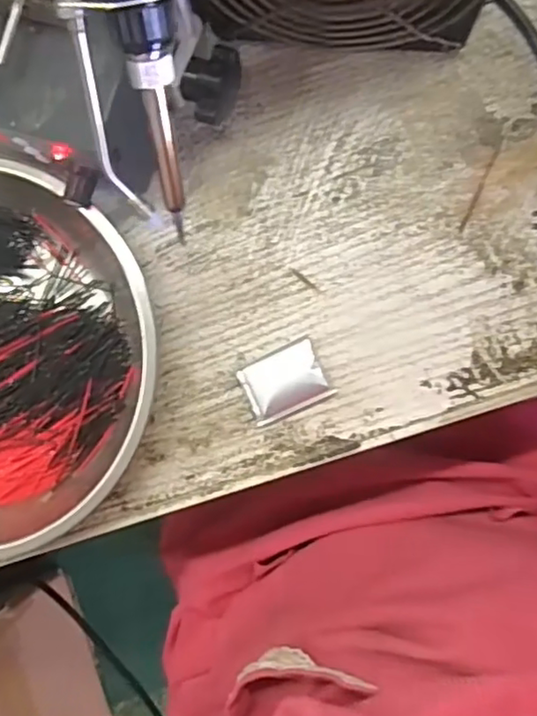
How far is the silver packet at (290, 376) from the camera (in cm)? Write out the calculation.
Opposite edges: (247, 400), (321, 367)
True span: about 3.9 cm
Apparent span = sqrt((321 - 247)^2 + (400 - 367)^2) = 81 px
Focal length: about 620 px
Depth = focal length * true span / apparent span = 620 * 3.9 / 81 = 29.9 cm
